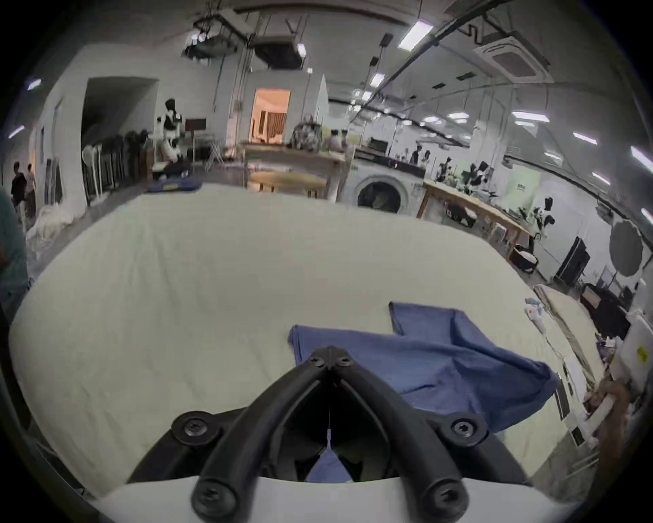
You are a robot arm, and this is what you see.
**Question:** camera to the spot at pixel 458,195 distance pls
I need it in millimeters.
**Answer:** It's roughly 1332 millimeters from the lens.

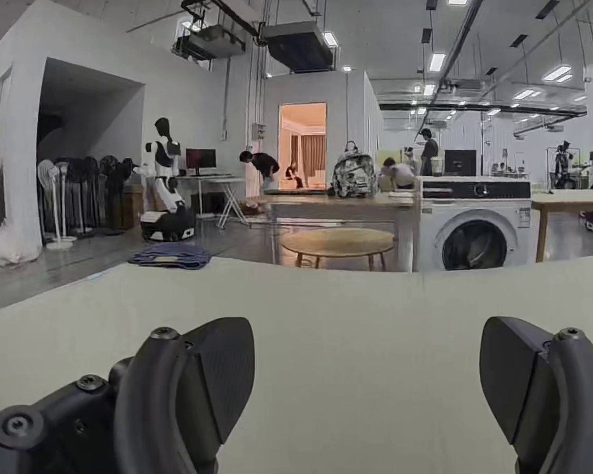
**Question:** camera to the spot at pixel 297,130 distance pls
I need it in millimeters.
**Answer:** It's roughly 6829 millimeters from the lens.

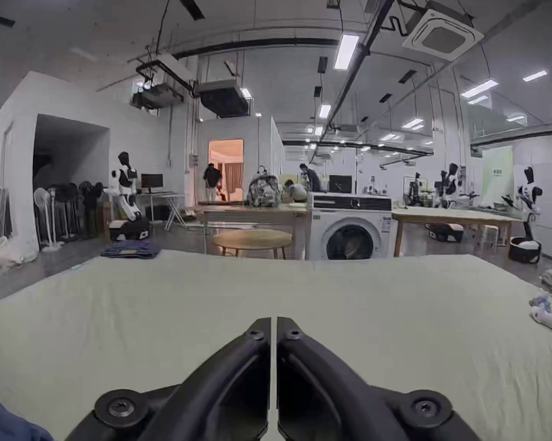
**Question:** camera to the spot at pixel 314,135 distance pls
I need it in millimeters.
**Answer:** It's roughly 8543 millimeters from the lens.

